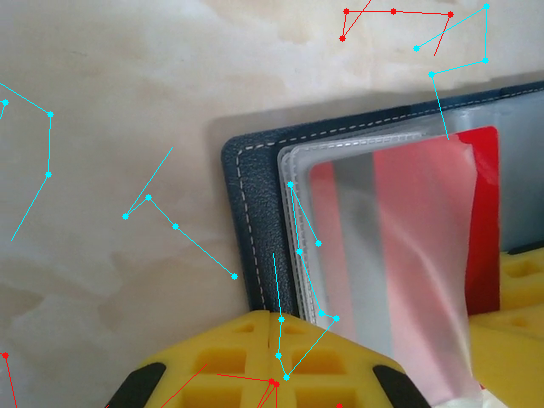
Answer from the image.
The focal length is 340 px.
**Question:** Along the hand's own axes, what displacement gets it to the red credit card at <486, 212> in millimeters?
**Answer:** right: 64; up: 28; forward: 18

